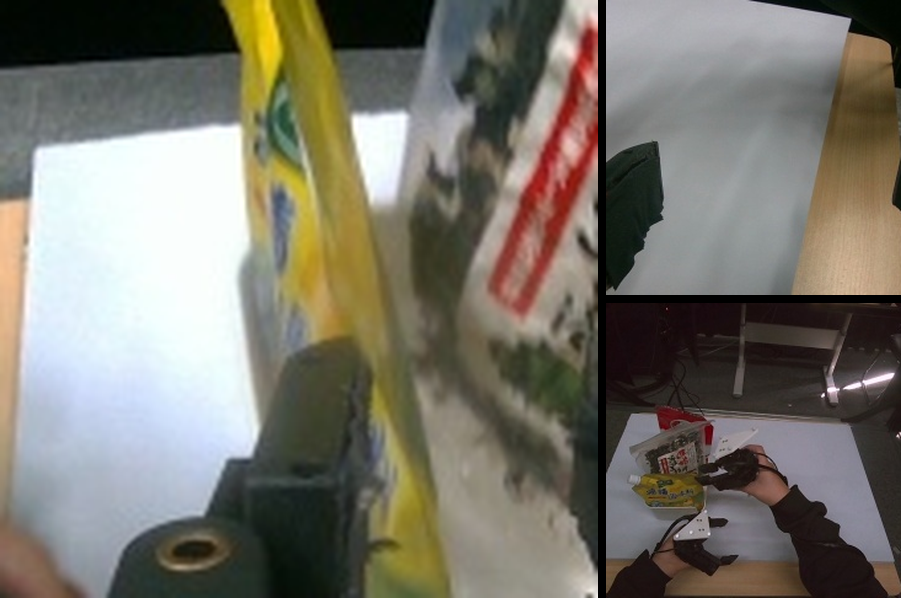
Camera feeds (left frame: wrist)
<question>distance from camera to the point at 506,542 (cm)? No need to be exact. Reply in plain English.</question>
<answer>From where the picture was taken, the point at 506,542 is about 28 centimetres away.</answer>
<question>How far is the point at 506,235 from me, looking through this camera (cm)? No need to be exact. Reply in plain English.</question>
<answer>The distance from the camera to the point at 506,235 is 22 centimetres.</answer>
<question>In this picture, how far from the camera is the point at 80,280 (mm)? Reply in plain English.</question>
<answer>The distance from the camera to the point at 80,280 is 385 millimetres.</answer>
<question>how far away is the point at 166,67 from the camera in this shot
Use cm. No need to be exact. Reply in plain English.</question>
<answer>Looking through the camera, the point at 166,67 is about 157 centimetres away.</answer>
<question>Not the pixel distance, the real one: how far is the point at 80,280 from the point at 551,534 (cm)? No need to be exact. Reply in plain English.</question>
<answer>A straight line from the point at 80,280 to the point at 551,534 would be 22 centimetres long.</answer>
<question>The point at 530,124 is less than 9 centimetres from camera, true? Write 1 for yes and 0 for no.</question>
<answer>0</answer>
